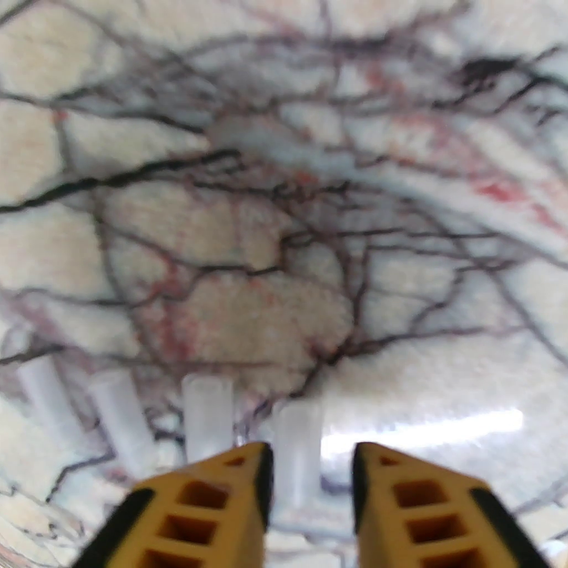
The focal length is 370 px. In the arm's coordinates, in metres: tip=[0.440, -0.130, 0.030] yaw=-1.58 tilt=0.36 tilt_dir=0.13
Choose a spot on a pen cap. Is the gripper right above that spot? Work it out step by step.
Pen cap: at (112, 389)
Spot straight below the gripper: (296, 411)
Offset right in the picture ≈ -0.059 m
Offset up in the picture ≈ 0.006 m
Picture right, in the arm's axes = (cos(yaw), sin(yaw)) = (cos(-1.58), sin(-1.58)) = (-0.009, -1.000)
Picture up, in the arm's axes = (-sin(yaw), cos(yaw)) = (1.000, -0.009)
Move = offset right × picture right + offset up × picture up = -0.059 × (-0.009, -1.000) + 0.006 × (1.000, -0.009) = (0.007, 0.059) m
New position = tip + move = (0.440, -0.130) + (0.007, 0.059) = (0.447, -0.071) m
Length of the move = √(0.007² + 0.059²) = 0.059 m
Lined up (within 0.02 m)? 0.059 ≥ 0.02, so no
